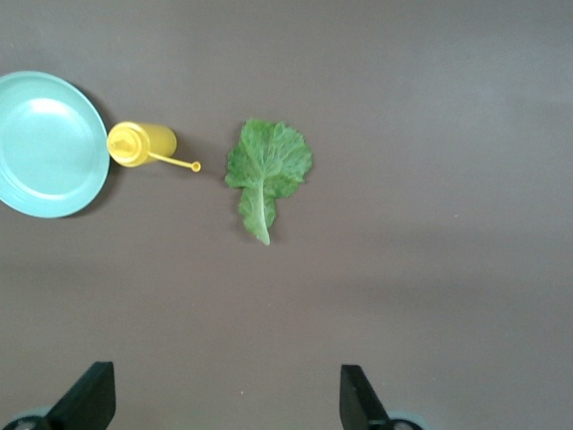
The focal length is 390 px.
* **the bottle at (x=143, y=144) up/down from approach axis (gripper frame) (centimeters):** up by 13
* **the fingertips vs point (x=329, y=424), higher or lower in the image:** higher
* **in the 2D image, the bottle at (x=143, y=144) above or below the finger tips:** above
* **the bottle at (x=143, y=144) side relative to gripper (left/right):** left
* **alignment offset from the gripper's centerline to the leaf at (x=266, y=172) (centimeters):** right by 3, then up by 10
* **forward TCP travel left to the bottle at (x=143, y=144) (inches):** 10
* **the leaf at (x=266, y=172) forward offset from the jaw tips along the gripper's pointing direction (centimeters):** 39
